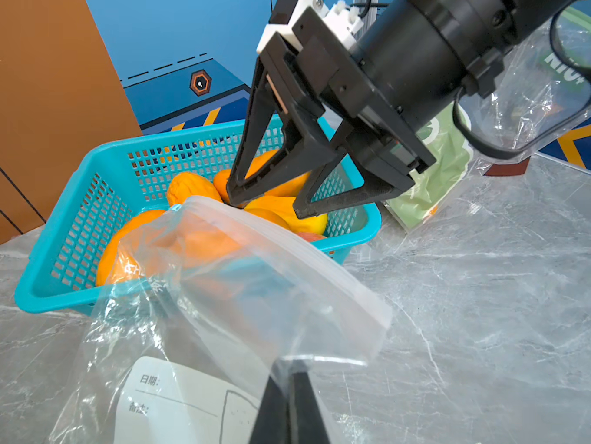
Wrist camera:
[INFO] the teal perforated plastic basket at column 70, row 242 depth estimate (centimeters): 32.5
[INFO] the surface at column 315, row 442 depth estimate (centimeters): 6.5
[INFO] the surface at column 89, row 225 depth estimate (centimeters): 36.0
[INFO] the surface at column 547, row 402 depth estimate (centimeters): 28.1
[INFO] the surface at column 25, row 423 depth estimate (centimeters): 28.5
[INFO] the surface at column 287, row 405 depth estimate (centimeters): 7.5
